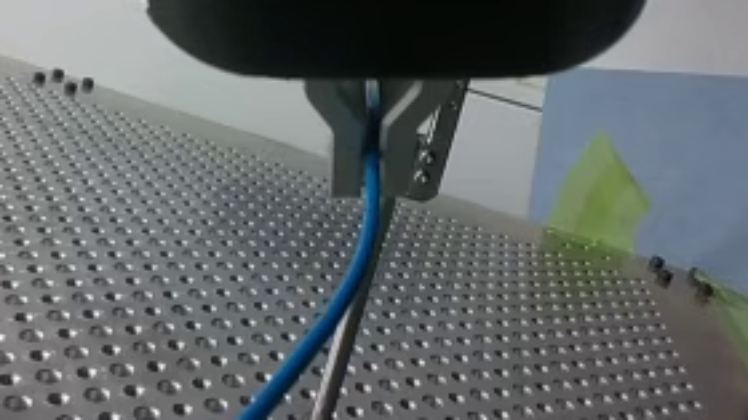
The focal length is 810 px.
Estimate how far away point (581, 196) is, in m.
0.674
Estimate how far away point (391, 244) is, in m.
0.531
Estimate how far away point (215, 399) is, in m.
0.316
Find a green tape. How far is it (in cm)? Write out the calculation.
Location: (602, 207)
Edges: (567, 177), (647, 207)
Span in the image = √((647 - 567)² + (207 - 177)²) = 85 px
Real span ≈ 6.7 cm
Depth = focal length · real span / span in the image = 810 · 6.7 / 85 = 63.8 cm
